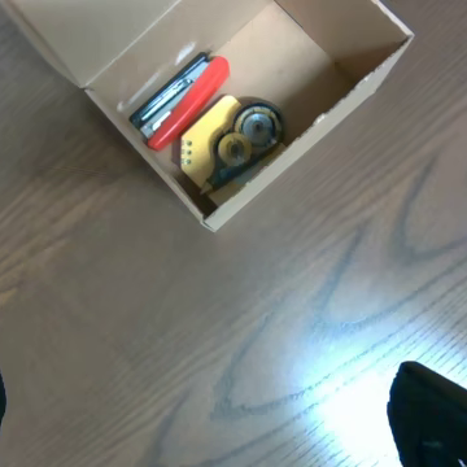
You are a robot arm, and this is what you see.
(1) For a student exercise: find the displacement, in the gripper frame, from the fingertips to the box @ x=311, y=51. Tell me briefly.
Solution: It needs 110 millimeters right, 54 millimeters up and 350 millimeters forward.
